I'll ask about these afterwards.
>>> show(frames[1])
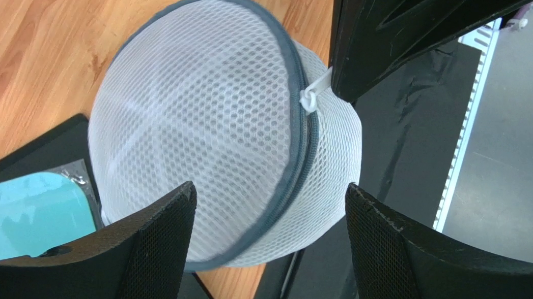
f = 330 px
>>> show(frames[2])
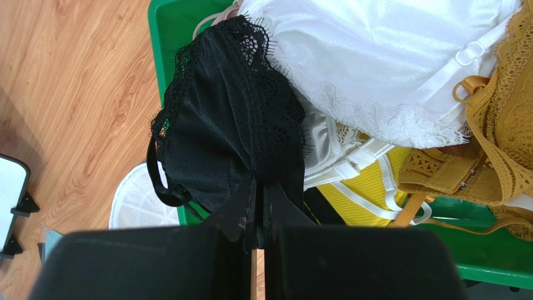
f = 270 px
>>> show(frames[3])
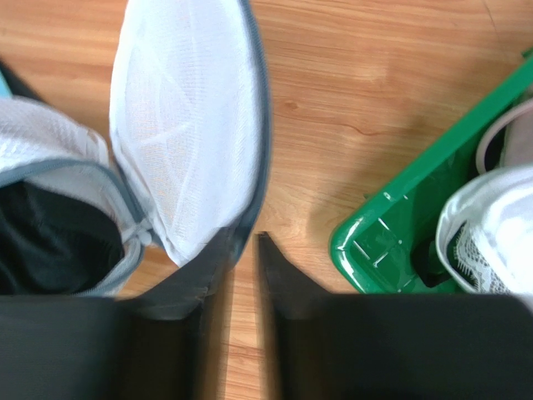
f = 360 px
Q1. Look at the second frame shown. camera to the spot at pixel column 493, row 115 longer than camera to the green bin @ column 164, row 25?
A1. nope

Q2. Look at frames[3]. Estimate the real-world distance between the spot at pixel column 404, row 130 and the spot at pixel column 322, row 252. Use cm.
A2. 11.0 cm

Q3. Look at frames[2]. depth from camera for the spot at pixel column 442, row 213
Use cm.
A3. 23.9 cm

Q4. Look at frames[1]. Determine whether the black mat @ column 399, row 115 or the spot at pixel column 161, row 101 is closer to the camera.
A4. the spot at pixel column 161, row 101

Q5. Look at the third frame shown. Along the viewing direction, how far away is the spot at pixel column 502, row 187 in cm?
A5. 20.9 cm

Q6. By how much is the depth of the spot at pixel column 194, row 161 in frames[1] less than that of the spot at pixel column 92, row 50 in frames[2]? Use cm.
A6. 22.0 cm

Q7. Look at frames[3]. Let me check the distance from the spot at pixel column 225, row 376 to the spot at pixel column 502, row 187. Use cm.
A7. 23.4 cm

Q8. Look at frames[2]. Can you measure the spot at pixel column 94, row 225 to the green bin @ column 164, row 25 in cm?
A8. 38.4 cm

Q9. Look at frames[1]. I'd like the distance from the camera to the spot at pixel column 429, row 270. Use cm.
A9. 6.9 cm

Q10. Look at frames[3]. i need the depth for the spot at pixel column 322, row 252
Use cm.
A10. 27.9 cm

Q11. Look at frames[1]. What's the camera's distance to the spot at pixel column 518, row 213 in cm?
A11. 34.2 cm

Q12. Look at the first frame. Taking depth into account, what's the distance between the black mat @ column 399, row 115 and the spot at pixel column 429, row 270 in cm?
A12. 28.4 cm

